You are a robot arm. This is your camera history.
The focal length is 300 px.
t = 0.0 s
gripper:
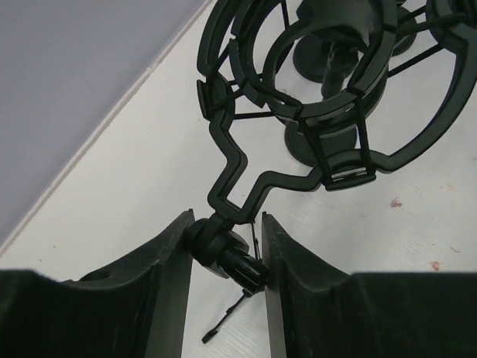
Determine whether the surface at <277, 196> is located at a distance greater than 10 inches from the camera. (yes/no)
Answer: Yes.
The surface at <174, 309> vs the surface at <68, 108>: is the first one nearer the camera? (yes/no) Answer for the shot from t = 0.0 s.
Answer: Yes.
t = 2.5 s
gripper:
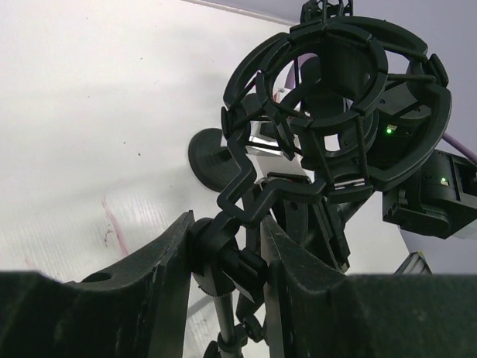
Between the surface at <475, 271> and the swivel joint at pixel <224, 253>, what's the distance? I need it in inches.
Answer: 35.8 inches.
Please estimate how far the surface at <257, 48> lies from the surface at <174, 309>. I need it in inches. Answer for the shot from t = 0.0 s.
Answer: 21.2 inches.
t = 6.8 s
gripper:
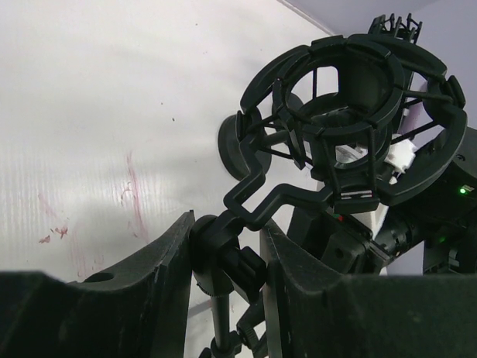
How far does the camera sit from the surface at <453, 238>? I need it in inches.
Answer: 10.1 inches.
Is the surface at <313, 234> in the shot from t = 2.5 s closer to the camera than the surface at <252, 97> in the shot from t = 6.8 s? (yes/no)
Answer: No.
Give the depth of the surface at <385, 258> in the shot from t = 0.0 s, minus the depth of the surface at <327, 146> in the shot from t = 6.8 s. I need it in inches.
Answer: 10.9 inches.
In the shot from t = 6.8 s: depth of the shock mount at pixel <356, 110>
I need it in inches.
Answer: 5.5 inches.
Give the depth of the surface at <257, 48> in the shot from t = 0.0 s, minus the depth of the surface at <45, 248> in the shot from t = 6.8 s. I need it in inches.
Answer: 11.1 inches.
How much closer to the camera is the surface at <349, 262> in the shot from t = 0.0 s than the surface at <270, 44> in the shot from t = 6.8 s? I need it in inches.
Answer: 7.7 inches.
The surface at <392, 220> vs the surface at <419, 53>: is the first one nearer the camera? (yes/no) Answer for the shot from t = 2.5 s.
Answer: No.
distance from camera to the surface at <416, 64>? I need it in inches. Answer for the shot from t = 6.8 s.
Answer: 5.2 inches.
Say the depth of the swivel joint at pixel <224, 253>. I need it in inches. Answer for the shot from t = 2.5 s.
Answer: 4.7 inches.
